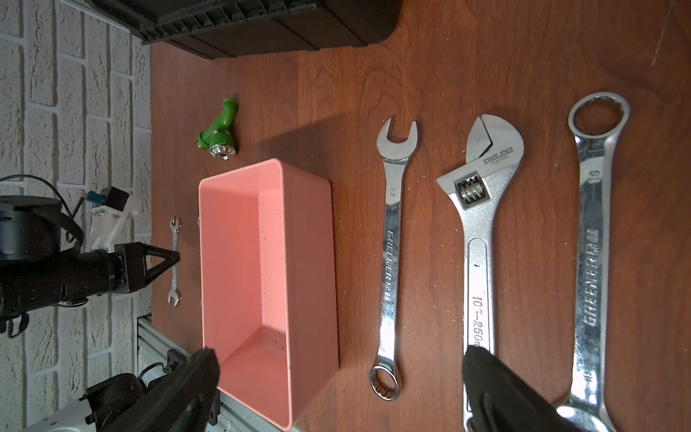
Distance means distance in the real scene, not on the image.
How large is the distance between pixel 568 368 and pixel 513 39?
0.747 feet

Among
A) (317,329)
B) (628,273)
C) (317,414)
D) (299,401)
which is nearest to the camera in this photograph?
(628,273)

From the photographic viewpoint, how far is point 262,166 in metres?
0.25

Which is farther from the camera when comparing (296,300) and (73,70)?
(73,70)

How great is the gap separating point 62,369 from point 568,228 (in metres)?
0.93

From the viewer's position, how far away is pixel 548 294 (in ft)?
0.61

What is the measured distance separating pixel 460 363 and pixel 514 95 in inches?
8.15

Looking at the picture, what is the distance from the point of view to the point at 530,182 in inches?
7.51

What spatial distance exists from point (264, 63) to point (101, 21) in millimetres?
579

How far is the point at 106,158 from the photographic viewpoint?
619mm

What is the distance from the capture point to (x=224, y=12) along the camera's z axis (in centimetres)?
24.2

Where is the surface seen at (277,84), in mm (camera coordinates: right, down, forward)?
(-94, -168, 358)

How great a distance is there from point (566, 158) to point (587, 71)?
54 millimetres

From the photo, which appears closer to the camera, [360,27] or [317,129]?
[360,27]

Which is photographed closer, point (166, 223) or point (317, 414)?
point (317, 414)

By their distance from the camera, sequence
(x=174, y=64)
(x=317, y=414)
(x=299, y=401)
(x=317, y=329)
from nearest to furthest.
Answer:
(x=299, y=401) → (x=317, y=329) → (x=317, y=414) → (x=174, y=64)

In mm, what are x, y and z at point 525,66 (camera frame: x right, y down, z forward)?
(135, -104, 194)

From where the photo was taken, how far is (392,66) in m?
0.26

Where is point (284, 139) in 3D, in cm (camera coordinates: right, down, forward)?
(-8.3, -9.6, 35.1)

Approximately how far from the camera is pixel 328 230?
291 millimetres

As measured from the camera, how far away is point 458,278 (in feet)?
0.72

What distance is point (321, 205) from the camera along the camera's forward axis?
0.28 metres

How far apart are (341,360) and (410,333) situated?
0.312 feet
